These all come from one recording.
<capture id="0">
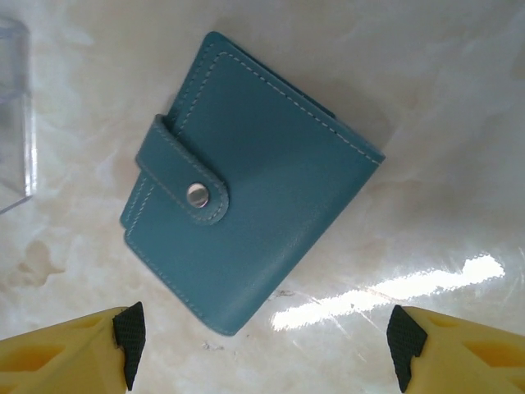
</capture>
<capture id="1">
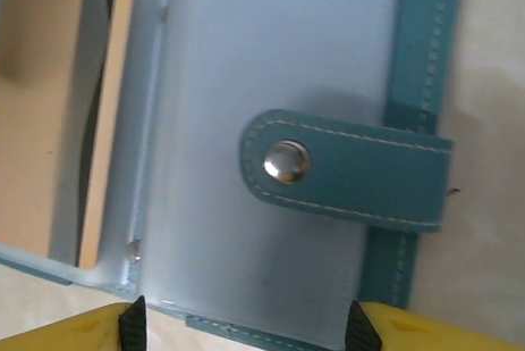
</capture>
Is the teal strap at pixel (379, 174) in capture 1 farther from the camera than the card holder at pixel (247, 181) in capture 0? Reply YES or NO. NO
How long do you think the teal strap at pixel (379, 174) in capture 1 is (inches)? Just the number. 1.9
